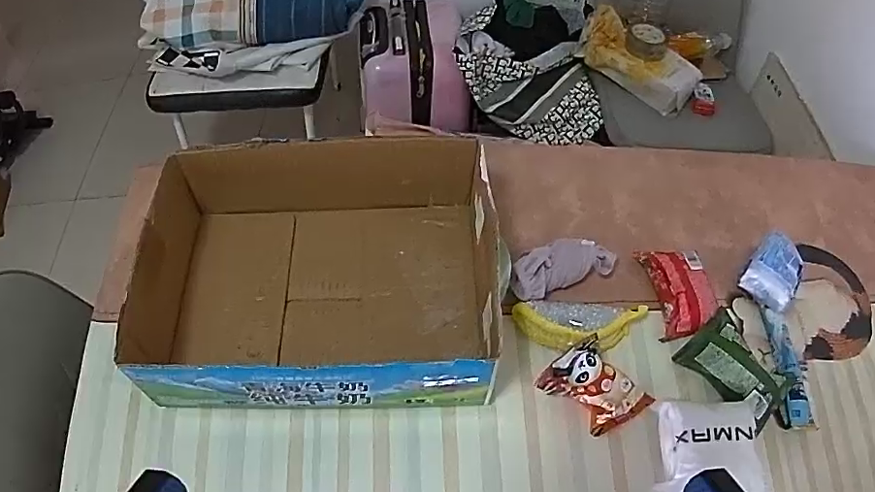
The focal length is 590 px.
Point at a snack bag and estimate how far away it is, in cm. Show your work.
Pixel: (577, 373)
Edge pixels: (560, 356), (623, 422)
Size in the image = √((623 − 560)² + (422 − 356)²) = 91 px
Real size ≈ 8.9 cm
Distance from the camera = focal length × real size ÷ size in the image = 590 × 8.9 ÷ 91 = 57.7 cm
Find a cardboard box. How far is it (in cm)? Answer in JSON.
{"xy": [335, 272], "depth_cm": 64.5}
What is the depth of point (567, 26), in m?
1.346
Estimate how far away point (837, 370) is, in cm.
59.3
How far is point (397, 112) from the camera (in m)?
1.284
